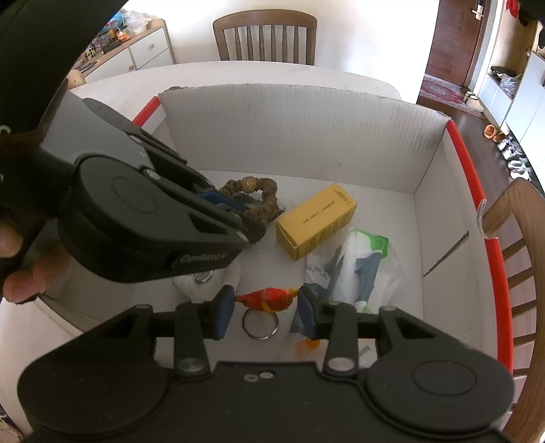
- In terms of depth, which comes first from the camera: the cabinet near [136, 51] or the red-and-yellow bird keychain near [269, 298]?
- The red-and-yellow bird keychain is nearer the lens.
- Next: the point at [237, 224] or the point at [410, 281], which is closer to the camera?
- The point at [237, 224].
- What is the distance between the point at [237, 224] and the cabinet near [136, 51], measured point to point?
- Somewhere around 1206 mm.
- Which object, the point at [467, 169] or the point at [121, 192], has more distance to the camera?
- Looks like the point at [467, 169].
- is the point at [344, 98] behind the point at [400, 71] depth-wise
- No
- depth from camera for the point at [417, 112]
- Roughly 169 mm.
